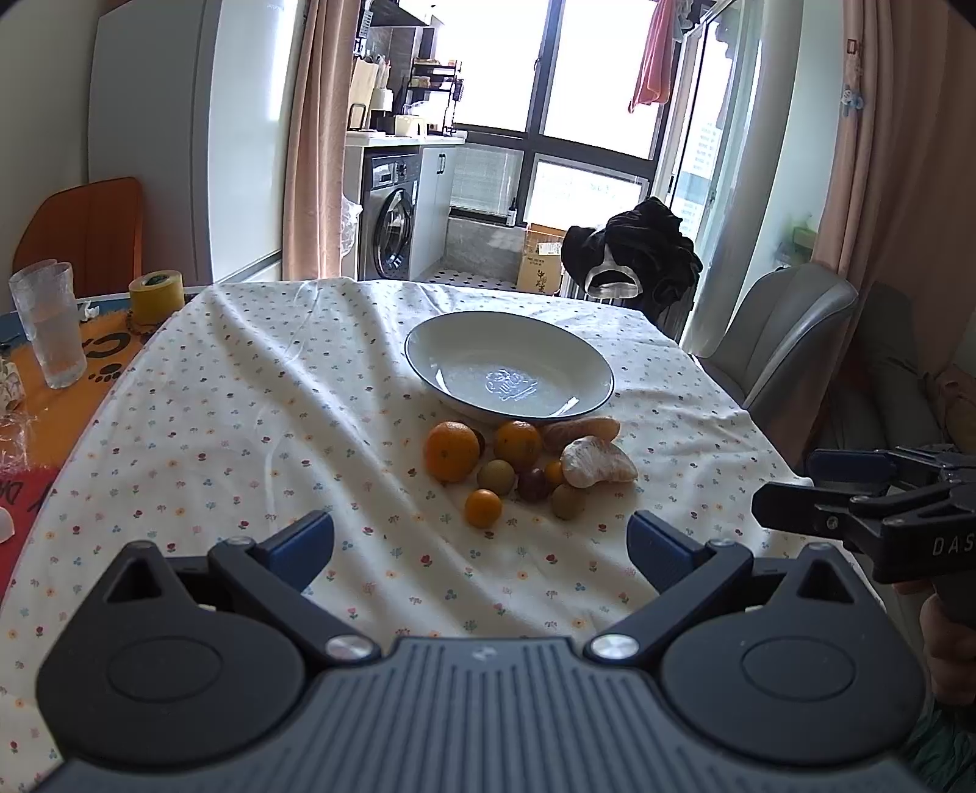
Operator: Which object lies further away from the lens, the white bowl or the small orange located at (452, 452)? Reply in plain English.
Robot: Looks like the white bowl.
Operator: Ignore everything else; how wide is the small orange located at (452, 452)? Reply in plain English.
Robot: Around 0.041 m across.
